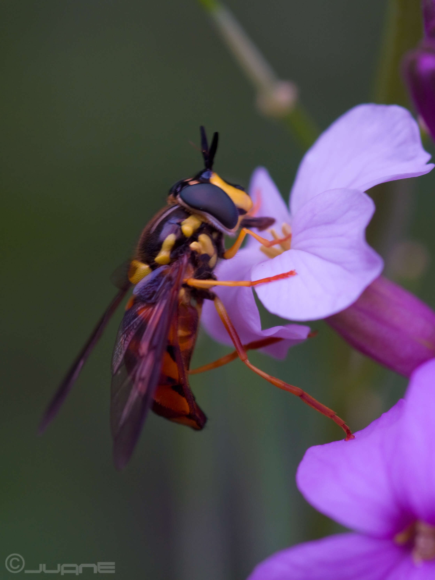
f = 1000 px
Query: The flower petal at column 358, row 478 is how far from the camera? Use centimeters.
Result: 3.8 cm
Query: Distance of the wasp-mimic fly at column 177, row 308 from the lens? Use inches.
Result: 1.8 in
